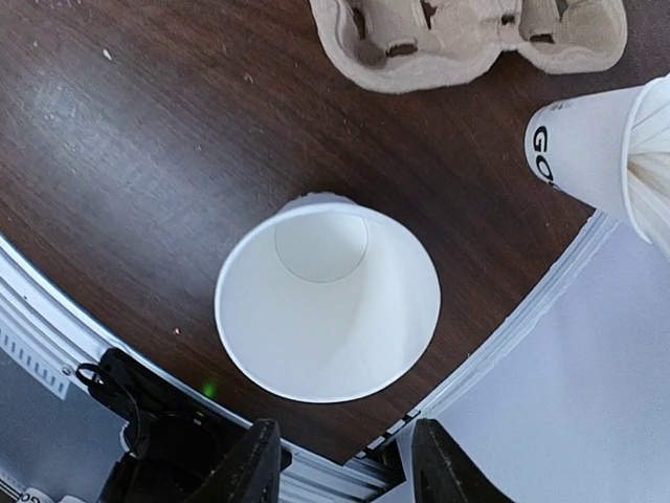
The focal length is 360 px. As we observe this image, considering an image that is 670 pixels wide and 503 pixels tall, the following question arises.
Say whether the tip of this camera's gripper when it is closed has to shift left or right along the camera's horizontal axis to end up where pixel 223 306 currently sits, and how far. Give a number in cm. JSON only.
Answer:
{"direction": "left", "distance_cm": 4.6}

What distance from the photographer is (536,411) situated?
24.4cm

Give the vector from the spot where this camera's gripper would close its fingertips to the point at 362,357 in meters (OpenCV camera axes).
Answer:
(0.009, -0.003, 0.072)

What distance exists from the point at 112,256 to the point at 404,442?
340mm

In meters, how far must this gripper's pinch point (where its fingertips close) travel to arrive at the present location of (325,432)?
0.234

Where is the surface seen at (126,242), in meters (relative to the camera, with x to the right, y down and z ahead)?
(-0.156, -0.004, 0.226)

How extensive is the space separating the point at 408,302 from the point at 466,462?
3.83 inches

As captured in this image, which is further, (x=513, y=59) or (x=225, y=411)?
(x=225, y=411)

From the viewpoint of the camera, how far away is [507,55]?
206mm

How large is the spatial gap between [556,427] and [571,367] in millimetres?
51

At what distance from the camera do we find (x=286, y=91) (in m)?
0.206

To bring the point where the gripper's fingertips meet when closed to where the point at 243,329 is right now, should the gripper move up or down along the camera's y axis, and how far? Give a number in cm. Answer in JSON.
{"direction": "up", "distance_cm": 2.0}

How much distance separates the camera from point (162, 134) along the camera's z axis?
0.206 meters

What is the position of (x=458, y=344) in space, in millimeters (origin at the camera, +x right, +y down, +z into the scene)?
(97, 79, 276)

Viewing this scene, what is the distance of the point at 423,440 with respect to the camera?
8.7 cm

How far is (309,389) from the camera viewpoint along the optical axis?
0.147m

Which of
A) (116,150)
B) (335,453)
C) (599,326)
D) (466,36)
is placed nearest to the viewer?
(466,36)

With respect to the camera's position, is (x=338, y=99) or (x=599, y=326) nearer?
(x=338, y=99)

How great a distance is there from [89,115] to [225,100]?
0.104 m

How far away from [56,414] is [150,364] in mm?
173

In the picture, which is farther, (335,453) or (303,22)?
(335,453)

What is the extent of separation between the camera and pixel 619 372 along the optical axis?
195 millimetres

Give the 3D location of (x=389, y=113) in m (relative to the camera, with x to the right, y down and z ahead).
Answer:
(0.032, -0.086, 0.215)

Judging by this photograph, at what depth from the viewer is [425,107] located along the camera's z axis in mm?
215

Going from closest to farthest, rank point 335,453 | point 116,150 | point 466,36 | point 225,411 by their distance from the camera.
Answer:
point 466,36, point 116,150, point 225,411, point 335,453

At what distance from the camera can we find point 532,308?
11.35 inches

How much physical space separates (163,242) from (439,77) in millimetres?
206
